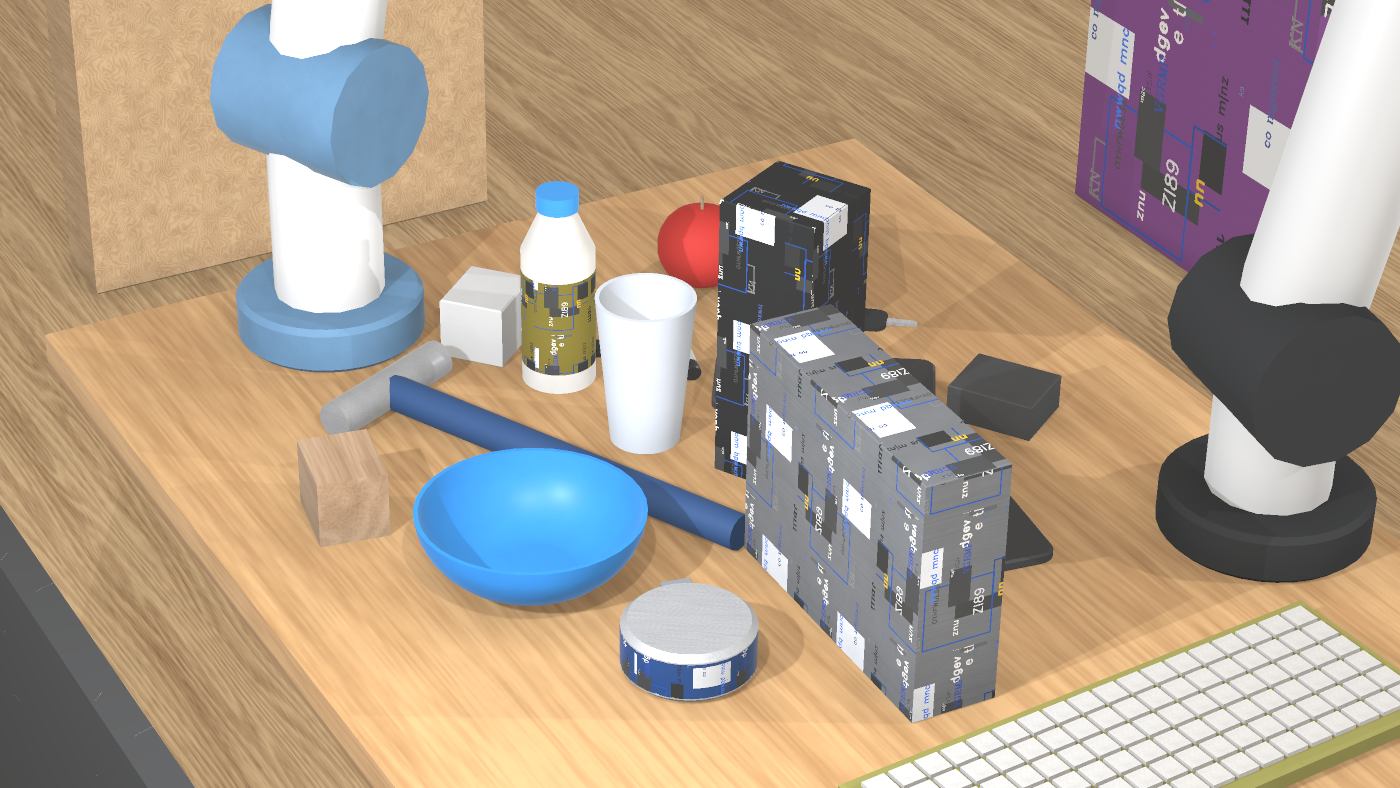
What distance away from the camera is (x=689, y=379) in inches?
88.38

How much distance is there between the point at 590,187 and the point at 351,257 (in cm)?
206.7

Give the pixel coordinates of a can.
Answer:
(689, 642)

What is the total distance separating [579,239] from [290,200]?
20.8 cm

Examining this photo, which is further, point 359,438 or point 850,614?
point 359,438

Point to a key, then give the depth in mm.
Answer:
(882,320), 2319 mm

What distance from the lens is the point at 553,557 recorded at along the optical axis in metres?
2.043

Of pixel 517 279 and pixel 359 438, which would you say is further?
pixel 517 279

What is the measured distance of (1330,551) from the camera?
2029 mm

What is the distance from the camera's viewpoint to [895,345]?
229.5 cm

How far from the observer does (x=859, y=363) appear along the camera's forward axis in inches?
76.17

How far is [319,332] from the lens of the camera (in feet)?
7.321

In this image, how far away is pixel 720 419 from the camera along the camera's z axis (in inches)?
83.59

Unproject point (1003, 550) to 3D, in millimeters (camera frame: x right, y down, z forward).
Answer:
(179, 92, 1868)

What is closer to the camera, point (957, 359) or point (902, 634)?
point (902, 634)

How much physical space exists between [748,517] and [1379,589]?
40.8 cm

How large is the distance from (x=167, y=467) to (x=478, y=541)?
0.237 metres

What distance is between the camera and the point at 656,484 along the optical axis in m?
2.080

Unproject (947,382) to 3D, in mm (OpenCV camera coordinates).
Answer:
(176, -8, 2250)
